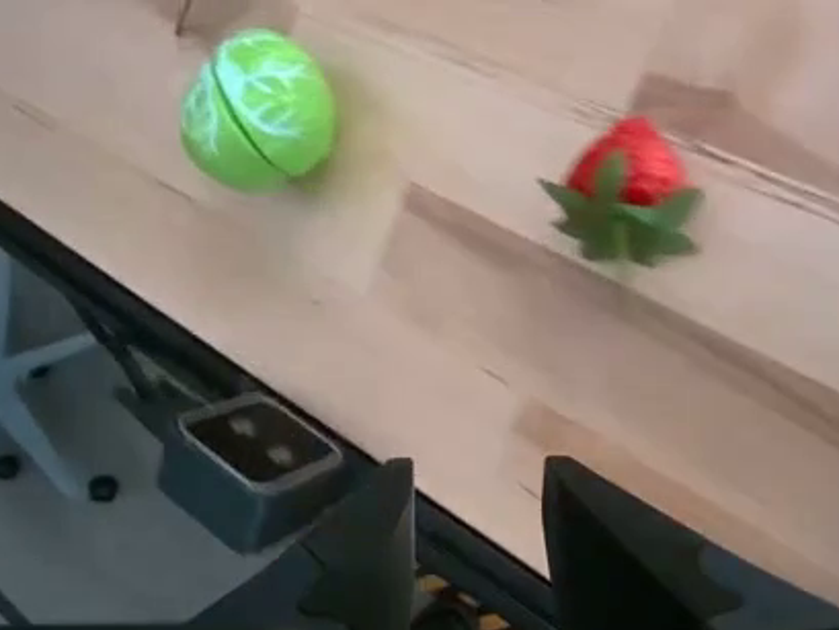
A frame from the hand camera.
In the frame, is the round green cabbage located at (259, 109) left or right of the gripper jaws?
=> left
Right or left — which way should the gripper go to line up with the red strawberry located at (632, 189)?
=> right
